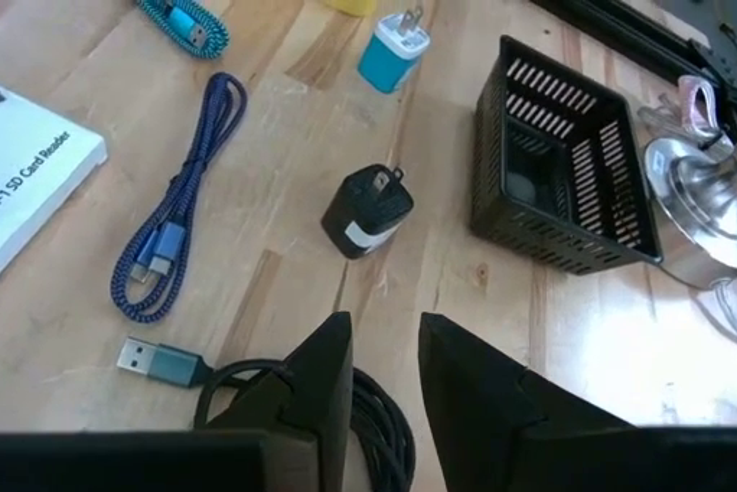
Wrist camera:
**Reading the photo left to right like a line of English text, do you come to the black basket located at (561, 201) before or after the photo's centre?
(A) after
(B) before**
A

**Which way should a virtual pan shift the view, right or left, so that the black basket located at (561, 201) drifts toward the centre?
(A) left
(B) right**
B

